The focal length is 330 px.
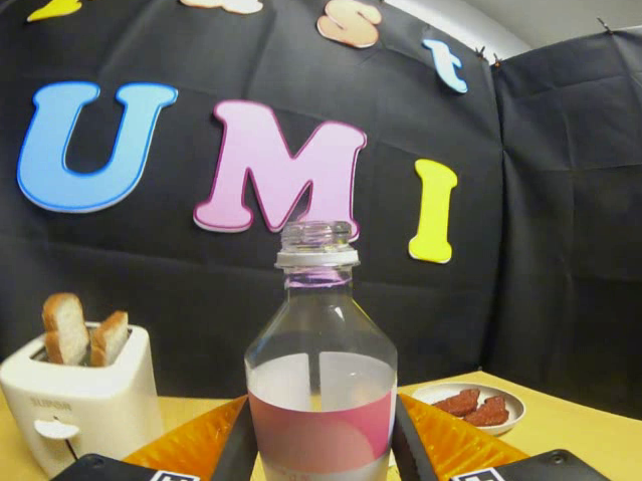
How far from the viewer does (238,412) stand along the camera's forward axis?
119mm

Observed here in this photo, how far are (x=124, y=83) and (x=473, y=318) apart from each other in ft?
3.703

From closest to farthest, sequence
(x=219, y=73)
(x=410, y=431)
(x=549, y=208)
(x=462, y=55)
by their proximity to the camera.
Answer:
(x=410, y=431) → (x=219, y=73) → (x=549, y=208) → (x=462, y=55)

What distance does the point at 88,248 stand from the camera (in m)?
0.444

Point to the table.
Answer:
(613, 450)

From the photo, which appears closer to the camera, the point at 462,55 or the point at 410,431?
the point at 410,431

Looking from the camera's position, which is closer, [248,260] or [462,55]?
[248,260]

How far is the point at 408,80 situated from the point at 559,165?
1.972 ft

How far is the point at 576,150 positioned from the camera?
82.6 centimetres

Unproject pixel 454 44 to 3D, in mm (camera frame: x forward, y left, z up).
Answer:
(1026, -526, 927)

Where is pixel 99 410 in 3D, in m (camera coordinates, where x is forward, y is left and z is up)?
(0.154, 0.151, -0.126)

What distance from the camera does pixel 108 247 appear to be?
460 millimetres

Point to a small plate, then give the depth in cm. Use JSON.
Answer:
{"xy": [514, 409], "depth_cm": 41.3}

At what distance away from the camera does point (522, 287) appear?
92.8 centimetres

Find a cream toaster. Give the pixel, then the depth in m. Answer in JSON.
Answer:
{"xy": [80, 397], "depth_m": 0.151}

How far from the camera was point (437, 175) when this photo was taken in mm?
849

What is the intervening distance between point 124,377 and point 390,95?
88.6 centimetres

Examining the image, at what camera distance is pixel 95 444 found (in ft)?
0.468

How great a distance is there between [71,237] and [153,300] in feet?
0.625

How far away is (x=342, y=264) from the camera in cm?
11.6

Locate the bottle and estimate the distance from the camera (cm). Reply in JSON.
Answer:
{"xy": [322, 392], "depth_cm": 9.9}
